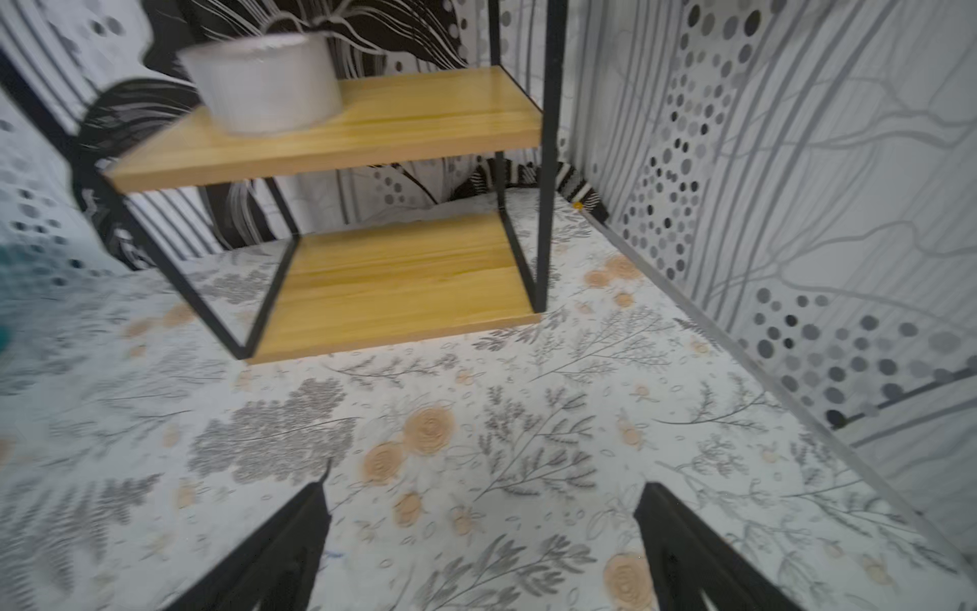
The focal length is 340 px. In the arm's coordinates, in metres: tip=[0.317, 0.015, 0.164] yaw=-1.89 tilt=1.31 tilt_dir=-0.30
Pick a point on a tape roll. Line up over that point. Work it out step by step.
Tape roll: pixel (265, 84)
Spot straight below the gripper: below the image
Gap right in the image ≈ -0.144 m
Gap up in the image ≈ 0.221 m
Image right, in the arm's axes = (cos(yaw), sin(yaw)) = (cos(-1.89), sin(-1.89)) = (-0.314, -0.949)
Image up, in the arm's axes = (-sin(yaw), cos(yaw)) = (0.949, -0.314)
Move = gap right × image right + gap up × image up = -0.144 × (-0.314, -0.949) + 0.221 × (0.949, -0.314) = (0.255, 0.067) m
New position = tip + move = (0.317, 0.015) + (0.255, 0.067) = (0.572, 0.082) m
Length of the move = √(0.255² + 0.067²) = 0.264 m
Already lined up (within 0.02 m)? 0.264 ≥ 0.02, so no
